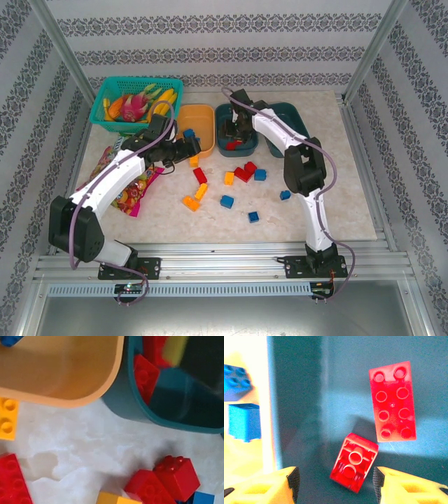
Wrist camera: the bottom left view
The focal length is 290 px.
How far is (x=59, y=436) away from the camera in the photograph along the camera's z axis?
270 mm

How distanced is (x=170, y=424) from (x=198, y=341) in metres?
0.080

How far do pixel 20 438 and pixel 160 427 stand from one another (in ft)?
0.566

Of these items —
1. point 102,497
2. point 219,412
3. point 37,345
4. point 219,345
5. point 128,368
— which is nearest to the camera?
point 219,345

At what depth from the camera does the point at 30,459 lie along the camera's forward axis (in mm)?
250

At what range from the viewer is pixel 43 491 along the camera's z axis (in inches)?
10.05

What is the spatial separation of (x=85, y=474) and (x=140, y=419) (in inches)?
2.98

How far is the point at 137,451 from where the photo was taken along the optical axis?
1.075 ft

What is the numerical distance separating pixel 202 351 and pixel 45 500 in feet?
0.575

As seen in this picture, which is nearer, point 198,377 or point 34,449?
point 198,377

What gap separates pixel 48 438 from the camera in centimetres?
26.2

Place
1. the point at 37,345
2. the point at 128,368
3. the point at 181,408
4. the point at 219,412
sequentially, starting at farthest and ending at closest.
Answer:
the point at 181,408
the point at 219,412
the point at 37,345
the point at 128,368

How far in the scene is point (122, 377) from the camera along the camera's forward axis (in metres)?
0.247

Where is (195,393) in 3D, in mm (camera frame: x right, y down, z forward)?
(101, -30, 375)

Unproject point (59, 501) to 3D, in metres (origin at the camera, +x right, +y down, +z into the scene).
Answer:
(-0.050, 0.077, 0.264)

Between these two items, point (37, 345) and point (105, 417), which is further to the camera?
point (105, 417)

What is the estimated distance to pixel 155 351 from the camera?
32.1cm

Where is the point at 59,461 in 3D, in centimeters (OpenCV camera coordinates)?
(-4.9, 3.9, 26.8)

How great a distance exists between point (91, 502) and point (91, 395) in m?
0.124

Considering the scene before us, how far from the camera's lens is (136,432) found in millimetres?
327

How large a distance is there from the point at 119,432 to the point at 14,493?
134mm

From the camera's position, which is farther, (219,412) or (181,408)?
(181,408)

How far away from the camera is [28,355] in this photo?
0.252 metres
